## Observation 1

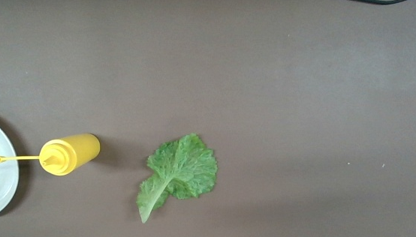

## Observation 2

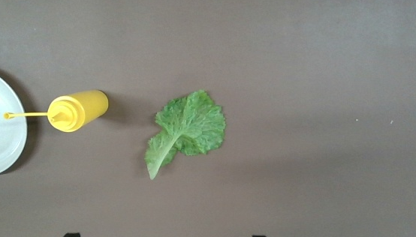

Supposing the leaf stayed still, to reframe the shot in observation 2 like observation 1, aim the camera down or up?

Up

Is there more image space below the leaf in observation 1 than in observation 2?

No

